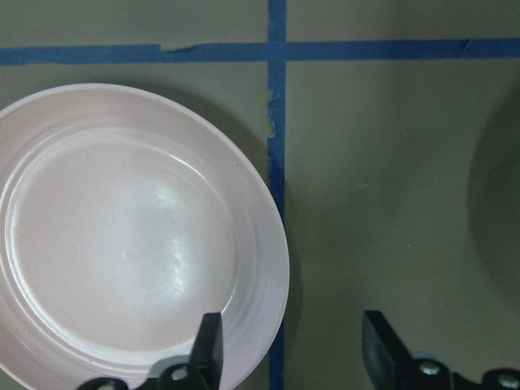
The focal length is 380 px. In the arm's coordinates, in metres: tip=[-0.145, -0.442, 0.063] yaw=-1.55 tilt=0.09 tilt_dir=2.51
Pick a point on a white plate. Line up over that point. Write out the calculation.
White plate: pixel (141, 223)
Where the gripper would land: (289, 280)
Offset right in the picture ~ -0.090 m
Offset up in the picture ~ 0.029 m
Picture right, in the arm's axes = (cos(yaw), sin(yaw)) = (cos(-1.55), sin(-1.55)) = (0.021, -1.000)
Picture up, in the arm's axes = (-sin(yaw), cos(yaw)) = (1.000, 0.021)
Move = offset right * picture right + offset up * picture up = -0.090 * (0.021, -1.000) + 0.029 * (1.000, 0.021) = (0.027, 0.091) m
Goal = tip + move = (-0.145, -0.442) + (0.027, 0.091) = (-0.118, -0.351) m
Length of the move = sqrt(0.027**2 + 0.091**2) = 0.095 m
Lined up before moving (within 0.02 m)? 0.095 >= 0.02, so no
